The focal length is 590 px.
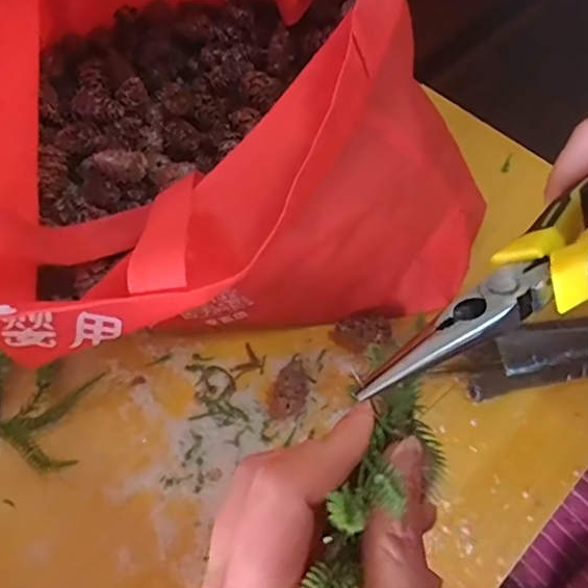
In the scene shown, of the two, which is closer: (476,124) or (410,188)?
(410,188)

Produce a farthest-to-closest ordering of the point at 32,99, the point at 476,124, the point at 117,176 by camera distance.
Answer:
the point at 476,124 → the point at 117,176 → the point at 32,99

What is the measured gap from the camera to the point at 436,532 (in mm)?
347

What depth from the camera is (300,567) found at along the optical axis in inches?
6.01

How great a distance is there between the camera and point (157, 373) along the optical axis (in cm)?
41.1

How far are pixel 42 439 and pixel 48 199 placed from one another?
0.510ft

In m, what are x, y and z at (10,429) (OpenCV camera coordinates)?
(-0.169, 0.080, 0.382)

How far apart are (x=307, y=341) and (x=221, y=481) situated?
0.337 feet

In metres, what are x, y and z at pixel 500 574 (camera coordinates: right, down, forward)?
(0.113, 0.152, 0.334)

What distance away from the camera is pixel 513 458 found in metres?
0.368

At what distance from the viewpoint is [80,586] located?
353 millimetres

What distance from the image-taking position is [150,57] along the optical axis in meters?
0.465

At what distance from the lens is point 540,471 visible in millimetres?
364

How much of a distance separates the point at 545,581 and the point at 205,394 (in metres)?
0.248

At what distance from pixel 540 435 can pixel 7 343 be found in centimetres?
30.8

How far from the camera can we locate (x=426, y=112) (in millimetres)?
389

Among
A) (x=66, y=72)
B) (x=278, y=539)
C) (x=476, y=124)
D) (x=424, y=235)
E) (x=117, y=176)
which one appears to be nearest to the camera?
(x=278, y=539)

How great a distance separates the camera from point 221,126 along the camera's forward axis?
0.447 meters

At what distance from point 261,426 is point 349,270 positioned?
112 millimetres

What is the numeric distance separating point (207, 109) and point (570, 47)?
464mm

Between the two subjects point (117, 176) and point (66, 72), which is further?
point (66, 72)

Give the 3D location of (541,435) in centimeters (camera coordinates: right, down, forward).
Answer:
(15.6, 8.8, 37.5)

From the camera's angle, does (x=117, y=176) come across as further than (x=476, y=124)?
No
